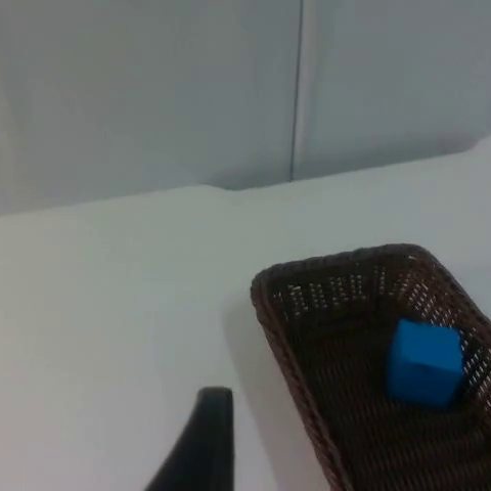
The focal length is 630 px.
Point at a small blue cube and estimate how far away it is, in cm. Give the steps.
Position in the image: (425, 360)
Edge pixels: (418, 402), (433, 326)
Apparent size = √((433 - 418)² + (402 - 326)²) = 77 px
True size ≈ 6.8 cm
Distance = focal length × true size / apparent size = 630 × 6.8 / 77 = 55.6 cm
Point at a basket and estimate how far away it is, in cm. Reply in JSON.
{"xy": [328, 311], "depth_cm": 63.8}
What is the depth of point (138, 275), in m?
0.710
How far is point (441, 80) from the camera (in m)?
0.830
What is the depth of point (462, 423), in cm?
54.7
